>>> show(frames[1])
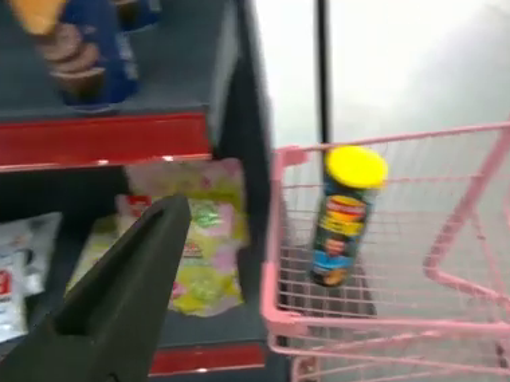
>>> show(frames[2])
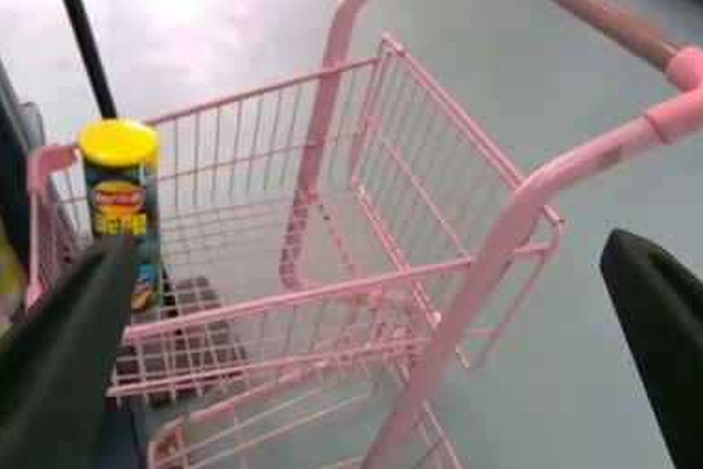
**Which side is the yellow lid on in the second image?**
left

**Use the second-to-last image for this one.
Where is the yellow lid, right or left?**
right

